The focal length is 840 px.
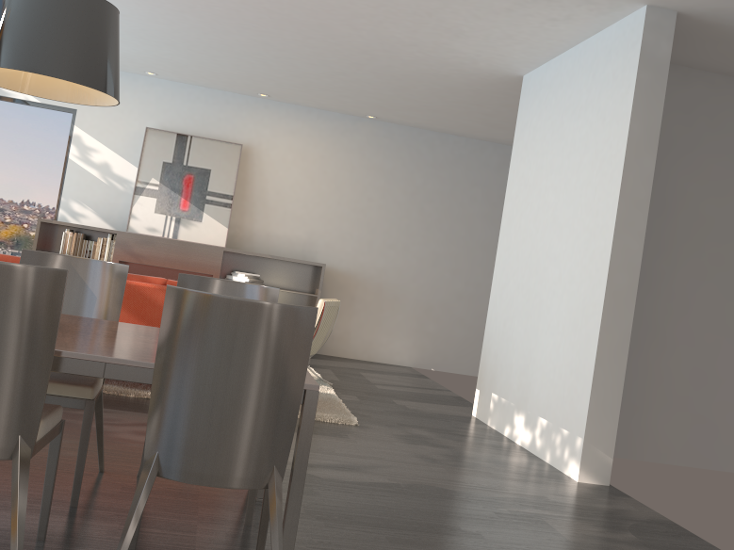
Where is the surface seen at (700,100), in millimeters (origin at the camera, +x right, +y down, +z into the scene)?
(2675, -1402, 6656)

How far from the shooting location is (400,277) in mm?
11061

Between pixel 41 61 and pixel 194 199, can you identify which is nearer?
pixel 41 61

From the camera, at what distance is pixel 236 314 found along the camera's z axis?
8.11 feet

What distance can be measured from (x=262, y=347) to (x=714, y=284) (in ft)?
17.1

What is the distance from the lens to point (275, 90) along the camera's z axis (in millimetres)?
10069

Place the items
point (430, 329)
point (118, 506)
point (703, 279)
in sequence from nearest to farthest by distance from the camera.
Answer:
point (118, 506), point (703, 279), point (430, 329)

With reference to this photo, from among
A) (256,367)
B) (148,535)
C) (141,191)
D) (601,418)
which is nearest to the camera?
(256,367)

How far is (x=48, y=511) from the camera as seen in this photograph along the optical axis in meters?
2.95

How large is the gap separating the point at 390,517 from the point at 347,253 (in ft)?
23.4

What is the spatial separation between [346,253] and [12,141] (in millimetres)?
4379

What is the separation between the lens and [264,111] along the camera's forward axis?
10.7 meters

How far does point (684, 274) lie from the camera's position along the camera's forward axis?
21.9 ft

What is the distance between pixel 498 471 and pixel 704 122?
335 cm

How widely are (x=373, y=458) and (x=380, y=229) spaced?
609 centimetres

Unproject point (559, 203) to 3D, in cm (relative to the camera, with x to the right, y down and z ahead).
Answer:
(147, -55, 639)

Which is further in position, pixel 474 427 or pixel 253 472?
pixel 474 427

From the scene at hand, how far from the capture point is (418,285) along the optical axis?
11.1 meters

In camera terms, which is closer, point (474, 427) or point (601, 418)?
point (601, 418)

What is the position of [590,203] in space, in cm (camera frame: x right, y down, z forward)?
(157, -50, 585)

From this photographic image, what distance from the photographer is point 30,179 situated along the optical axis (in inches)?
404

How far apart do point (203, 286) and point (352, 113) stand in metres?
7.11

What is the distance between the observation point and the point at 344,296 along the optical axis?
10931mm
